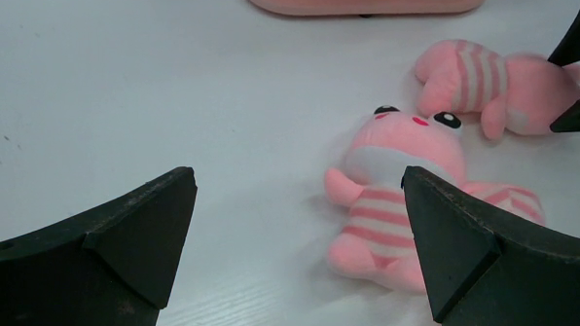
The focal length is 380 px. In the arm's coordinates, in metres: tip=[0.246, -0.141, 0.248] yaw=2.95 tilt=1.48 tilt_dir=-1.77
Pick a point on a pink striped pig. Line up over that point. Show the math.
Pink striped pig: at (522, 91)
Spot straight below the gripper: (292, 293)
Error right in the picture: about 0.242 m
Error up in the picture: about 0.194 m
Picture right, in the arm's axes = (cos(yaw), sin(yaw)) = (cos(2.95), sin(2.95)) = (-0.982, 0.190)
Picture up, in the arm's axes = (-sin(yaw), cos(yaw)) = (-0.190, -0.982)
Move = error right * picture right + error up * picture up = 0.242 * (-0.982, 0.190) + 0.194 * (-0.190, -0.982) = (-0.275, -0.145) m
New position = tip + move = (0.246, -0.141) + (-0.275, -0.145) = (-0.029, -0.286) m
Length of the move = sqrt((-0.275)^2 + (-0.145)^2) = 0.311 m
Lined up before moving (within 0.02 m)? 0.311 >= 0.02, so no
